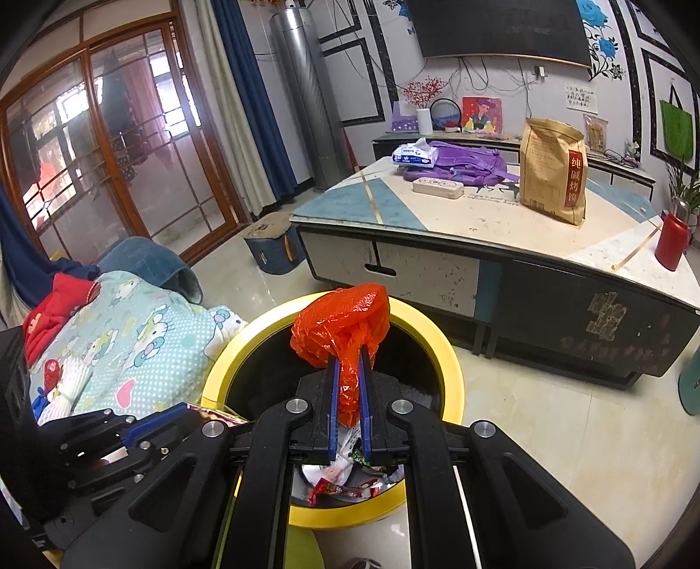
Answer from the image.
pixel column 393, row 440 distance from viewpoint ... 64 millimetres
depth order pixel column 406, row 77 vs pixel column 277, row 283 - farther ... Pixel column 406, row 77
sensor-to-pixel column 453, row 384 distance ... 218 millimetres
greater camera distance (pixel column 273, row 358, pixel column 432, row 281) ... Pixel column 432, row 281
real distance pixel column 393, row 440 to pixel column 406, row 77 ... 2291 millimetres
distance from camera to pixel column 532, row 444 ... 488 millimetres
